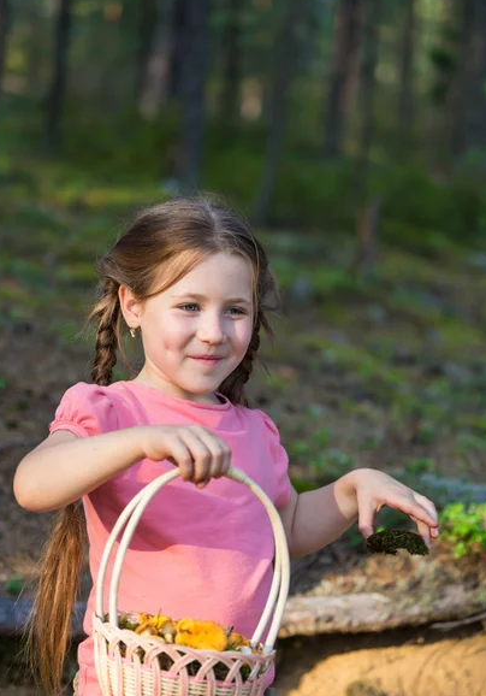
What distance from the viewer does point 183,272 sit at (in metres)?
2.43

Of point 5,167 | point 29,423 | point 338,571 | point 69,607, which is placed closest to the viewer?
point 69,607

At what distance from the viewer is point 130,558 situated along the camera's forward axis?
2.41m

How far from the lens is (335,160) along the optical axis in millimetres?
21206

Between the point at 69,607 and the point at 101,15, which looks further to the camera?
the point at 101,15

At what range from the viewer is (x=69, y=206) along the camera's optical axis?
14.3 m

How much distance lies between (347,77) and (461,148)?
3868mm

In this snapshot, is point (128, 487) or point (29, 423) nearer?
point (128, 487)

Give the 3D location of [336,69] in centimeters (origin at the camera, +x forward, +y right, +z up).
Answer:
(2112, 206, 616)

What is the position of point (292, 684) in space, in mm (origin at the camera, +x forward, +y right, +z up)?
(4402, 230, -1546)

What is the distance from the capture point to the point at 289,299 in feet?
38.5

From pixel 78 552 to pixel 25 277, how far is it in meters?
7.50

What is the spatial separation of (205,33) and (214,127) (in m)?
7.08

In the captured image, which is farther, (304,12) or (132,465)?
(304,12)

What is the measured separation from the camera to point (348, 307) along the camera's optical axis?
12.0 metres

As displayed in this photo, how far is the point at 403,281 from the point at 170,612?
38.8 feet

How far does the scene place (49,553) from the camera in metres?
2.61

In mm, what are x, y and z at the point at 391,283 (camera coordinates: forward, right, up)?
(13495, 2097, 908)

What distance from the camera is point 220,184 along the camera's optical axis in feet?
62.2

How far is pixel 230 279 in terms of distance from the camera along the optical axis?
2.43 meters

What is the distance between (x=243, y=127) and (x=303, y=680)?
63.5ft

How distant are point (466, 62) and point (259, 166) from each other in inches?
221

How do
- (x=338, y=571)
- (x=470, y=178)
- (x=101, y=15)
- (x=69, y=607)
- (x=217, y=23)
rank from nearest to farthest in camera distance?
(x=69, y=607) → (x=338, y=571) → (x=217, y=23) → (x=470, y=178) → (x=101, y=15)
